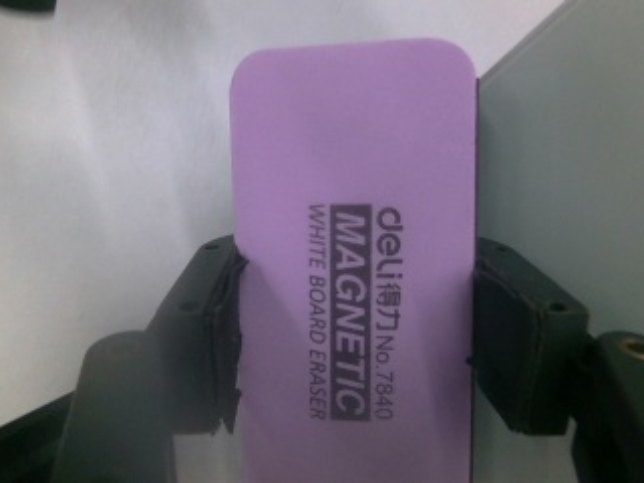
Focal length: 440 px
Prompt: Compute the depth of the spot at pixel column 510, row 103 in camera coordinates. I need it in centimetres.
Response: 8.8 cm.

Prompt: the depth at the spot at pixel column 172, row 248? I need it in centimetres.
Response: 14.5 cm.

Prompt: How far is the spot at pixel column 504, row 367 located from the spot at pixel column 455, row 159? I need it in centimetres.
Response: 3.6 cm.

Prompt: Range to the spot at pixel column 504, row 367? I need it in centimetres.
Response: 7.3 cm.

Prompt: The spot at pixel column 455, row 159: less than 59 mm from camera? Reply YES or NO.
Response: NO.

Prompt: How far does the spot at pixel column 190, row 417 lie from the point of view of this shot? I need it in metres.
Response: 0.070 m.

